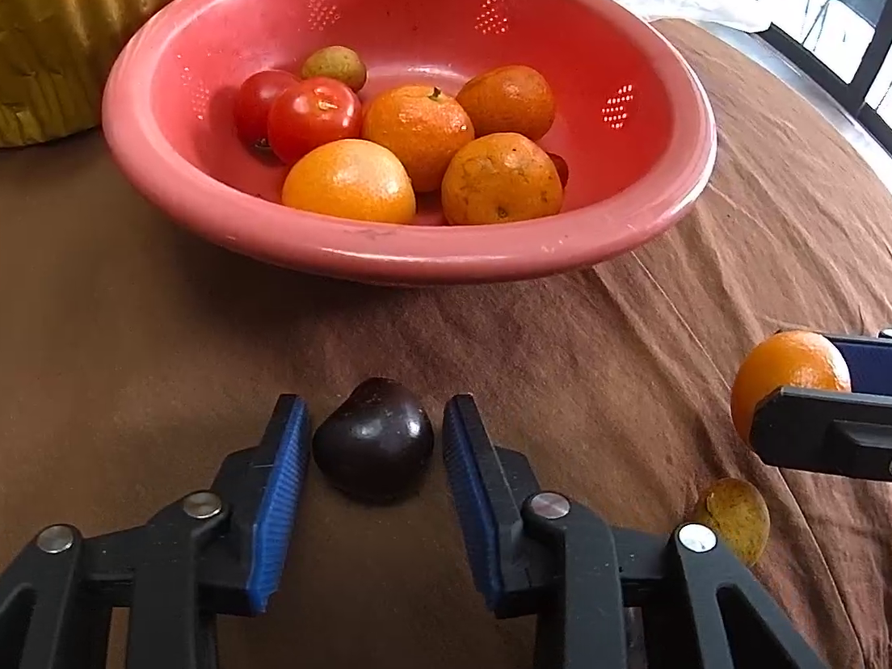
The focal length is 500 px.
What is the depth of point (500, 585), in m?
0.064
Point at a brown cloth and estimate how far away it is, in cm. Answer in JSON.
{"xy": [24, 351], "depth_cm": 13.7}
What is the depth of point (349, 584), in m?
0.105
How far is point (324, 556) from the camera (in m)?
0.109
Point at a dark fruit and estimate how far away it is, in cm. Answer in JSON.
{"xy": [374, 446], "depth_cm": 10.7}
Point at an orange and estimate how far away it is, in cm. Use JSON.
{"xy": [347, 176], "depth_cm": 13.2}
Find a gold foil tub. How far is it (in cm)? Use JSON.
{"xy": [15, 27], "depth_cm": 14.1}
